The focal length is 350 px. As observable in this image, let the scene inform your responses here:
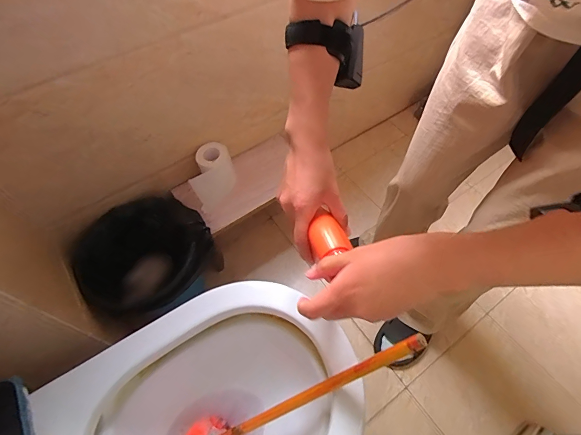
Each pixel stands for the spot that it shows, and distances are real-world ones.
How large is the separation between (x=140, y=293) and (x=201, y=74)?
1.678 ft

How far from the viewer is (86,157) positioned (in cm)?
75.0

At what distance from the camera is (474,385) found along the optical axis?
855mm

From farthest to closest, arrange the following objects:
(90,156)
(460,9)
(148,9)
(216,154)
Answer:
(460,9) → (216,154) → (90,156) → (148,9)

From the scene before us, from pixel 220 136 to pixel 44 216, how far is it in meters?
0.427

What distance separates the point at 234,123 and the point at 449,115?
0.564 m

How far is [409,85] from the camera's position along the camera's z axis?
1.247m

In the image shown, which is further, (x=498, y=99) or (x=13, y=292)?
(x=13, y=292)

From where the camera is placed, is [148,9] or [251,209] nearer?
[148,9]

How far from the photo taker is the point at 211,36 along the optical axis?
0.705 m

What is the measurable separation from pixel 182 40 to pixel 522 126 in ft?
1.965

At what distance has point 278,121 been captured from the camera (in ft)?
3.136

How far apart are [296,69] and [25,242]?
723 millimetres

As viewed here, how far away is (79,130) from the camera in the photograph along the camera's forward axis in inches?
27.29

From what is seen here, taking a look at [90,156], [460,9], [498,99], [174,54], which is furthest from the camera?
[460,9]

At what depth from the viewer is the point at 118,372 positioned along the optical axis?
0.545 meters

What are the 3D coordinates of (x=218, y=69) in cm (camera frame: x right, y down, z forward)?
(-15.7, -32.7, 77.0)

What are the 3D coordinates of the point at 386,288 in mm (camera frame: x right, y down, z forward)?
(80, 59, 295)

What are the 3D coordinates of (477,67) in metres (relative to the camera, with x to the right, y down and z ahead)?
(0.245, -0.196, 0.447)

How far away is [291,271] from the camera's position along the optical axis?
102.0cm

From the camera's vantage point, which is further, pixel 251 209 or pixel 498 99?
pixel 251 209

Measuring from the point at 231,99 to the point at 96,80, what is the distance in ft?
0.986

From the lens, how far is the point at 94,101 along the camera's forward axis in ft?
2.162
